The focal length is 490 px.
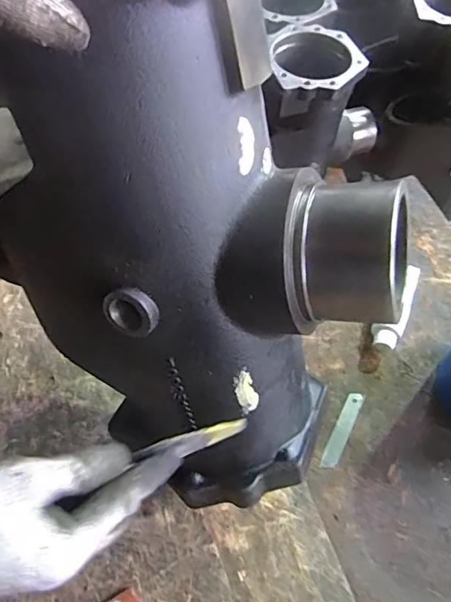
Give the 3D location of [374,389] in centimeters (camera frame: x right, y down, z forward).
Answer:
(18.2, 10.8, 60.5)

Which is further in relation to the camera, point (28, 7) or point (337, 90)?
point (337, 90)

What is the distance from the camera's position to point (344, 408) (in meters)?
0.591

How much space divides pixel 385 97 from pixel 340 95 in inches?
8.58

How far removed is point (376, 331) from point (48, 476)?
444 millimetres

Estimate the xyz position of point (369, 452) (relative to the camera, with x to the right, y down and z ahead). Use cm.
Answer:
(16.5, 17.4, 56.8)

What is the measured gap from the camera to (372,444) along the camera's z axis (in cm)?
57.2

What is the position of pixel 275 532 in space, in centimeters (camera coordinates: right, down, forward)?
(5.3, 24.3, 52.0)

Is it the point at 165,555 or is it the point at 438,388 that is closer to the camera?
the point at 165,555

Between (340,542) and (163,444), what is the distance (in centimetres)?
29.6

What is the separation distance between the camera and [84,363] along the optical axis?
442 millimetres

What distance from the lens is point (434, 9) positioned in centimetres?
97.4

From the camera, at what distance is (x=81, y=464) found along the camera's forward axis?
305 millimetres

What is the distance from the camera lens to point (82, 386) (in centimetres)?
59.5

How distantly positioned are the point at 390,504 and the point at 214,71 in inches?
18.76

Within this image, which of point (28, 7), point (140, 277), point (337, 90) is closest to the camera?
point (28, 7)

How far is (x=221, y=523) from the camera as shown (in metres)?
0.525

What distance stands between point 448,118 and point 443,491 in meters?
0.731

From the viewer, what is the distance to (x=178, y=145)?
0.948 feet

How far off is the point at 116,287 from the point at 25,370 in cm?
32.6

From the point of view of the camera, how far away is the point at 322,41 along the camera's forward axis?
924 millimetres

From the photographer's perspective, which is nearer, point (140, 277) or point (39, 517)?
point (39, 517)

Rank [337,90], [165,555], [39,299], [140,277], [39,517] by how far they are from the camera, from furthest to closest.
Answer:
[337,90] > [165,555] > [39,299] > [140,277] > [39,517]
